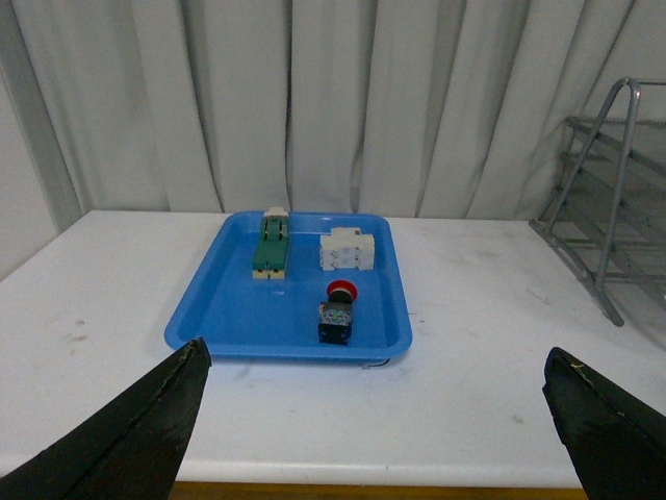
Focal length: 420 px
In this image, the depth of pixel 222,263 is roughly 23.0 in.
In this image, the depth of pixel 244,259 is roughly 24.1 in.
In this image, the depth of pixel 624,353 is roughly 18.4 in.
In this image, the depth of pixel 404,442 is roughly 14.4 in.
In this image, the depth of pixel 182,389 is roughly 3.4 in.
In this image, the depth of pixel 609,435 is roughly 3.1 in.
